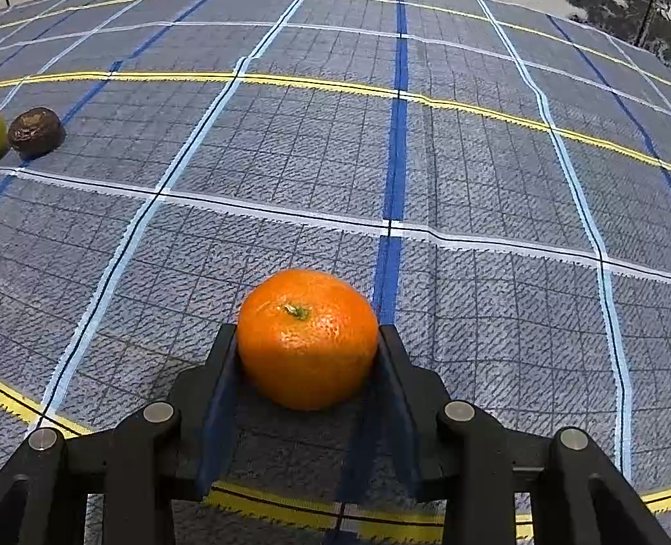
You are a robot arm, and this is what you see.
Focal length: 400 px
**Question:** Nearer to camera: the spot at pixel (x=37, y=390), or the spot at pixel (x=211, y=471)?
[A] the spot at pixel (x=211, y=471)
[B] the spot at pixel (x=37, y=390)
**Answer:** A

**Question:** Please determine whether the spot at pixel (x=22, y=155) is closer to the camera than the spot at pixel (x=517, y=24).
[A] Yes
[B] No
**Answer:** A

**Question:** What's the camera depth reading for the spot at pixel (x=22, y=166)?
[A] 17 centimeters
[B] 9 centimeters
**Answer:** A

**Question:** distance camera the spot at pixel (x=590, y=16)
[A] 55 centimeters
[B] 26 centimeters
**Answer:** A

